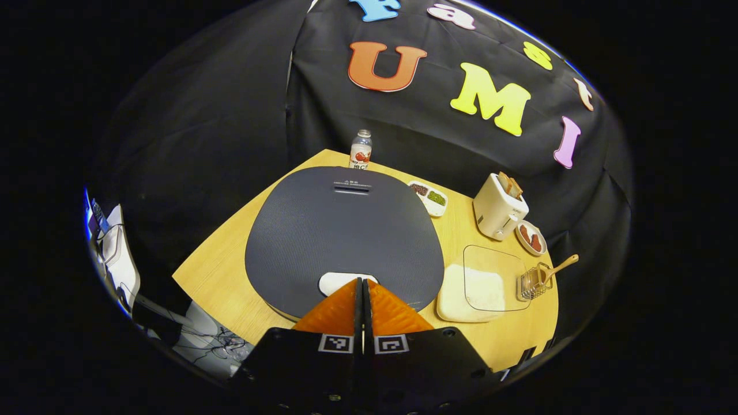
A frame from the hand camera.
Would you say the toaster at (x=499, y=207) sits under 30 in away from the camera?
Yes.
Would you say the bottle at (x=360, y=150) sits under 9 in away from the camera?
No.
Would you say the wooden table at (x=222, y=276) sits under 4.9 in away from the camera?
No.
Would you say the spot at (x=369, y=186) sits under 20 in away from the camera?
Yes.
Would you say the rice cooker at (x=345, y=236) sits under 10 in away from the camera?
Yes.
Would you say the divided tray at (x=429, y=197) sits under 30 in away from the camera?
Yes.
